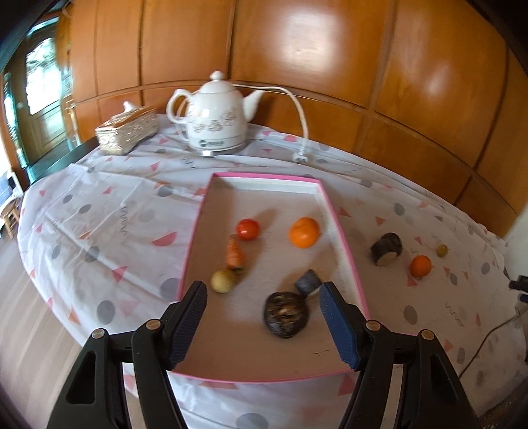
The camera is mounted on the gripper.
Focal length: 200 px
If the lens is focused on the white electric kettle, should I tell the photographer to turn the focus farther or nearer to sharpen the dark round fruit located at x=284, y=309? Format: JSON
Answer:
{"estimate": "nearer"}
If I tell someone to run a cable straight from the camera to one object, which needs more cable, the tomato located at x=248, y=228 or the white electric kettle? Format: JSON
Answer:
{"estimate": "the white electric kettle"}
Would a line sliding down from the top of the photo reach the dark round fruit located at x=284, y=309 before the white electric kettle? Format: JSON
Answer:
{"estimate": "no"}
